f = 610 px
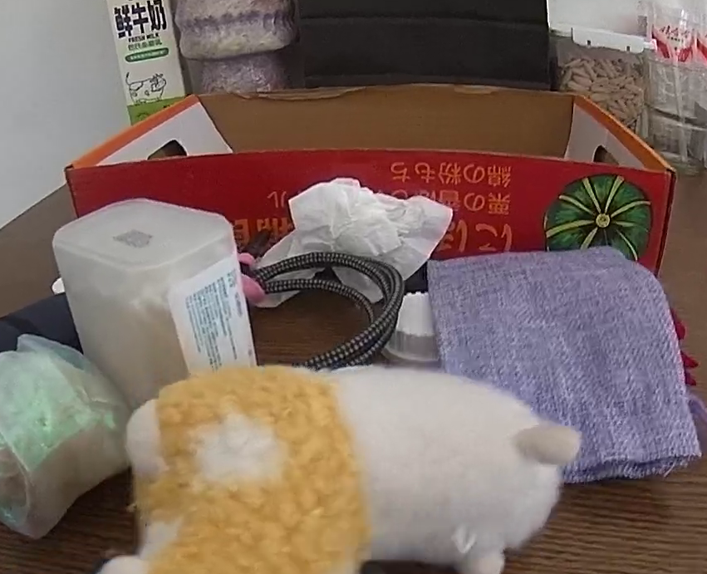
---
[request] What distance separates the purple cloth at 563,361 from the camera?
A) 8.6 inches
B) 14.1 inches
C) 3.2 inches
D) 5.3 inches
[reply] A
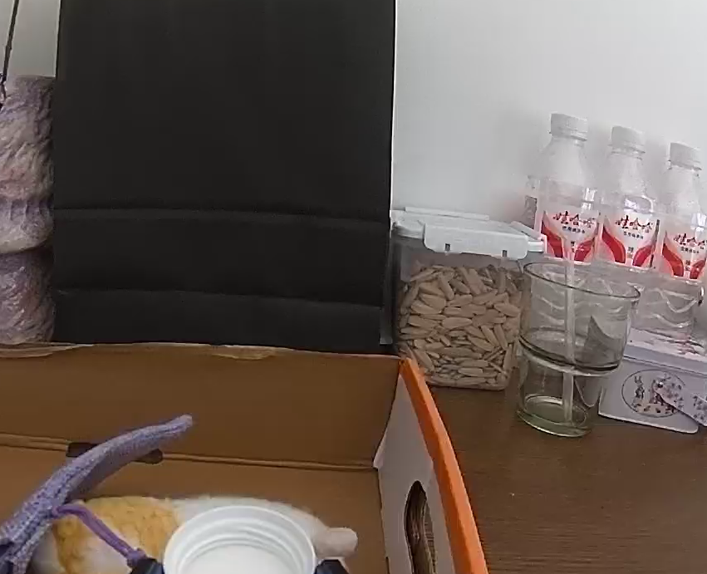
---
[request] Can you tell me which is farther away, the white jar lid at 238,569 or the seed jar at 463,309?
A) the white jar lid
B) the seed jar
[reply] B
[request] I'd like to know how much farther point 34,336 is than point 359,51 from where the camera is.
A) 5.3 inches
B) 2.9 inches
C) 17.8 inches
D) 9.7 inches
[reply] B
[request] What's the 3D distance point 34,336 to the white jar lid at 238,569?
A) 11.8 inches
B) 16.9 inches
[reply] B
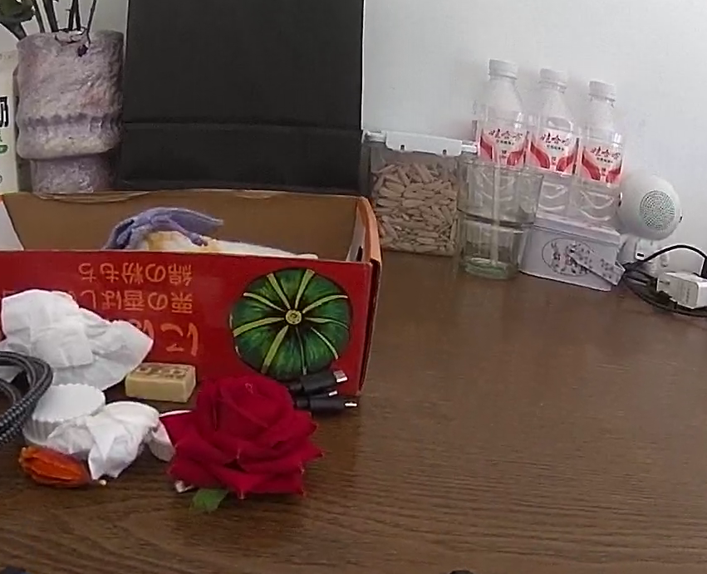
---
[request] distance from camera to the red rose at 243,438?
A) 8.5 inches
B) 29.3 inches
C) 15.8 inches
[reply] A
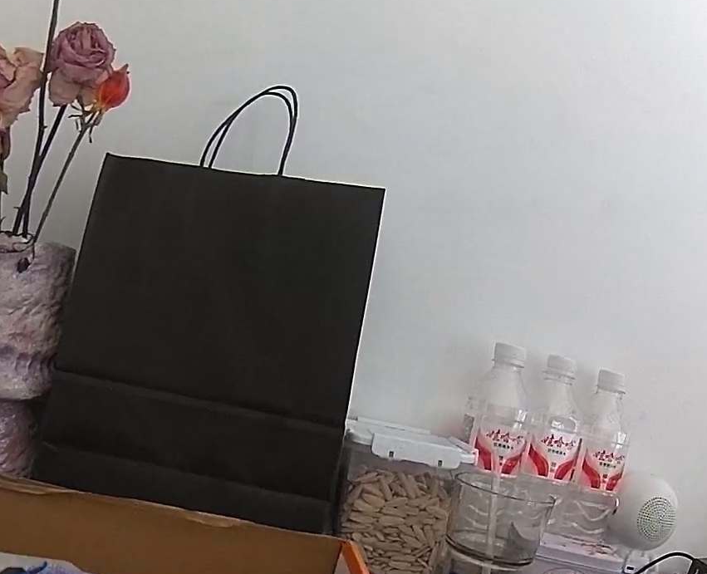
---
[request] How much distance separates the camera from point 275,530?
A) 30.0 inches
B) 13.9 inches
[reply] B
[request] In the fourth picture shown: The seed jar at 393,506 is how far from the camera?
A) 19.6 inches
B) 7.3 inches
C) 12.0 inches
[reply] A
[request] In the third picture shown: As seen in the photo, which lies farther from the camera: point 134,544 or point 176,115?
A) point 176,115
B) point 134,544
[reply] A
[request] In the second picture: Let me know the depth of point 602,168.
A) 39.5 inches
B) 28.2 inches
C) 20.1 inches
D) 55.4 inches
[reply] C
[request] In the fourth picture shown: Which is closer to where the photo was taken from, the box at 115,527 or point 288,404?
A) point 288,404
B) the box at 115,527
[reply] B
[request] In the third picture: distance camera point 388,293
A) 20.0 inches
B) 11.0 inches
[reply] A
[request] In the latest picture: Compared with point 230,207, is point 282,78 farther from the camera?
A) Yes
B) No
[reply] A
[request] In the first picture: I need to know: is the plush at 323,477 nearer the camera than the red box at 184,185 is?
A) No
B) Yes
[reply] B
